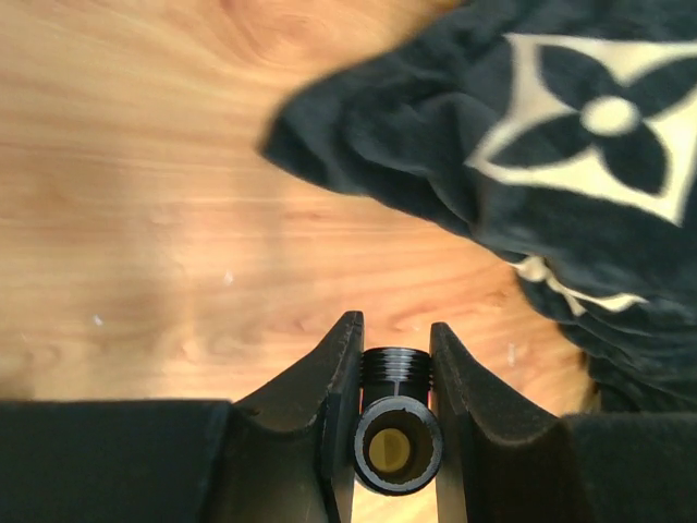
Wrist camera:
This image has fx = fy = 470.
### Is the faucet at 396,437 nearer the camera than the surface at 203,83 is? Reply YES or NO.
YES.

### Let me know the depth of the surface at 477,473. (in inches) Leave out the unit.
2.2

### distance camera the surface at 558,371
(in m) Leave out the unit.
0.548

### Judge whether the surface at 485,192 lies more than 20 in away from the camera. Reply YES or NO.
NO.

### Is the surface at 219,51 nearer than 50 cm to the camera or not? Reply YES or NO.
YES.

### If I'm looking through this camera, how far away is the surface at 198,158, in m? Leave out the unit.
0.243

